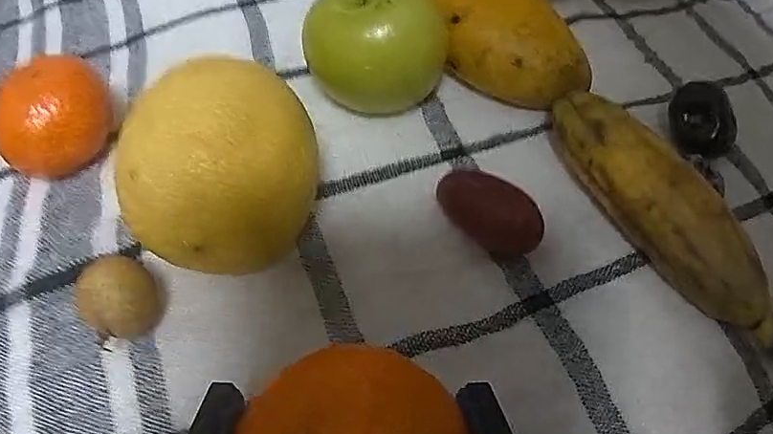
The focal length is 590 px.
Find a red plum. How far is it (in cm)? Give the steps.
Pixel: (489, 211)
Edge pixels: (448, 173), (535, 249)
Apparent size = √((535 − 448)² + (249 − 173)²) = 116 px
Physical size ≈ 3.3 cm
Distance = focal length × physical size / apparent size = 590 × 3.3 / 116 = 16.8 cm
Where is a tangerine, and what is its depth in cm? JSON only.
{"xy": [51, 116], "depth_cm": 17.1}
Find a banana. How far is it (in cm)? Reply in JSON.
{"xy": [666, 211], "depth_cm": 14.6}
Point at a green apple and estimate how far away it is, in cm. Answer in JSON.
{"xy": [374, 41], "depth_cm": 17.3}
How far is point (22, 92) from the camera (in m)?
0.17
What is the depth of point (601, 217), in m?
0.17
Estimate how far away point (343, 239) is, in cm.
17.1
